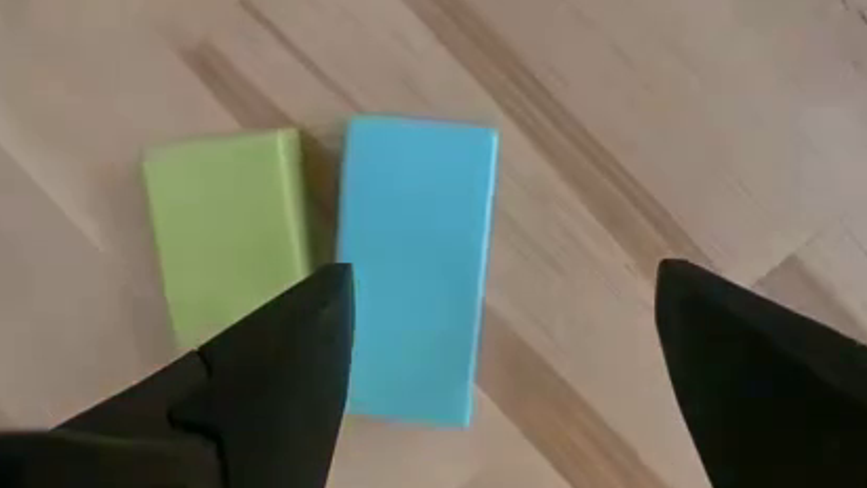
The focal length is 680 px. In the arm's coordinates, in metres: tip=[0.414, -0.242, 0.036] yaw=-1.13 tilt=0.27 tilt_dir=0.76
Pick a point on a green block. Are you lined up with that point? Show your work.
Green block: pixel (228, 232)
Spot straight below the gripper: (514, 240)
Error right in the picture ≈ -0.056 m
Error up in the picture ≈ 0.003 m
Picture right, in the arm's axes = (cos(yaw), sin(yaw)) = (cos(-1.13), sin(-1.13)) = (0.427, -0.904)
Picture up, in the arm's axes = (-sin(yaw), cos(yaw)) = (0.904, 0.427)
Move = error right × picture right + error up × picture up = -0.056 × (0.427, -0.904) + 0.003 × (0.904, 0.427) = (-0.021, 0.052) m
Target = tip + move = (0.414, -0.242) + (-0.021, 0.052) = (0.393, -0.190) m
Length of the move = √((-0.021)² + 0.052²) = 0.056 m
Lined up (within 0.02 m)? 0.056 ≥ 0.02, so no
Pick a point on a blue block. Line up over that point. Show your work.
Blue block: pixel (417, 266)
Spot straight below the gripper: (514, 240)
Error right in the picture ≈ -0.019 m
Error up in the picture ≈ -0.002 m
Picture right, in the arm's axes = (cos(yaw), sin(yaw)) = (cos(-1.13), sin(-1.13)) = (0.427, -0.904)
Picture up, in the arm's axes = (-sin(yaw), cos(yaw)) = (0.904, 0.427)
Move = error right × picture right + error up × picture up = -0.019 × (0.427, -0.904) + (-0.002) × (0.904, 0.427) = (-0.010, 0.016) m
Target = tip + move = (0.414, -0.242) + (-0.010, 0.016) = (0.404, -0.226) m
Length of the move = √((-0.010)² + 0.016²) = 0.019 m
Already lined up (within 0.02 m)? 0.019 < 0.02, so yes
